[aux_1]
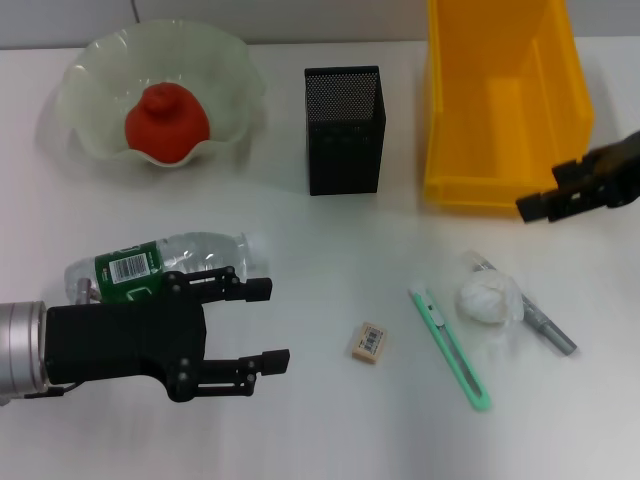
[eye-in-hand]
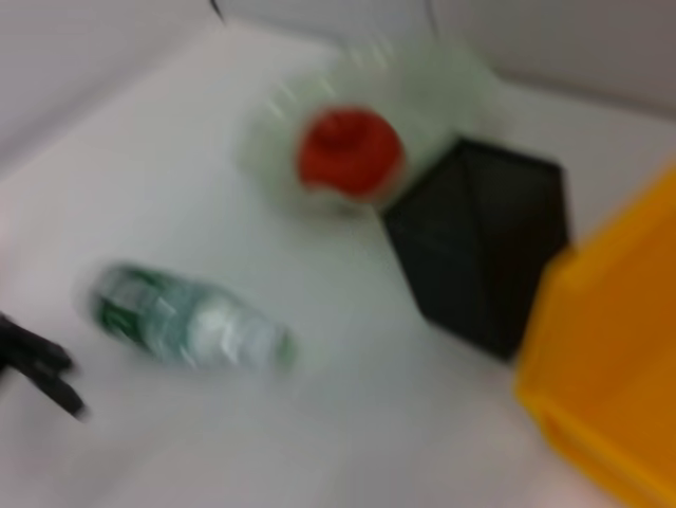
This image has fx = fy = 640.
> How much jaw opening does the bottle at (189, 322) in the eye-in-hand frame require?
59 mm
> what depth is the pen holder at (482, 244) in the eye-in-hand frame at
316 mm
